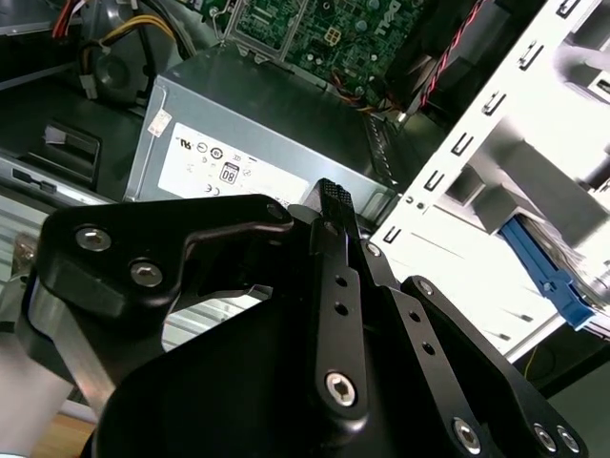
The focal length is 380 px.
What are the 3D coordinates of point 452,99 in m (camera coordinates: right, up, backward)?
(0.073, 0.062, -0.184)

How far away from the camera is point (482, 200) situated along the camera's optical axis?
0.38 meters

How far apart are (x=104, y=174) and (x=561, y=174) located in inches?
13.10

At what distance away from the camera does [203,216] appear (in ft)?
0.32

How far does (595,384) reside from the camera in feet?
5.51

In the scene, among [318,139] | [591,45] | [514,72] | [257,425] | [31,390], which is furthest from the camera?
[31,390]

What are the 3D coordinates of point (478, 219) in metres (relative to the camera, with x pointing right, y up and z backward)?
(0.185, 0.008, -0.397)

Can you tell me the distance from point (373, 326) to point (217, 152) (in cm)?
14.3

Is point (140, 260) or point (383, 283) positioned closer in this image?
point (140, 260)

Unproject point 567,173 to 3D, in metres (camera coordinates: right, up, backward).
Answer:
(0.253, 0.052, -0.358)

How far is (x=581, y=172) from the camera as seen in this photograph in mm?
356

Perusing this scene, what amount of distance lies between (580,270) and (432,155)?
19.9 centimetres

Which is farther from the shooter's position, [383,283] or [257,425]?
[383,283]

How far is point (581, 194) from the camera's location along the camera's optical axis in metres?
0.26

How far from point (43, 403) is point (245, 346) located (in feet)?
1.39

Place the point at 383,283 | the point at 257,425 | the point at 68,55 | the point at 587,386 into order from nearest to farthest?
1. the point at 257,425
2. the point at 383,283
3. the point at 68,55
4. the point at 587,386

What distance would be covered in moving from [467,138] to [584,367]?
206.2 cm

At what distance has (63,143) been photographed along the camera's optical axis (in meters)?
0.21

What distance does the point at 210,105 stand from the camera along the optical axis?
0.19m

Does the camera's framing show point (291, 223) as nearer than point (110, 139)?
Yes

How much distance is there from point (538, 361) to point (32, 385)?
1.96 metres

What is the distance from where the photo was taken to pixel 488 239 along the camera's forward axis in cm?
41.3

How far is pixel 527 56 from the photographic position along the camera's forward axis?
0.516ft
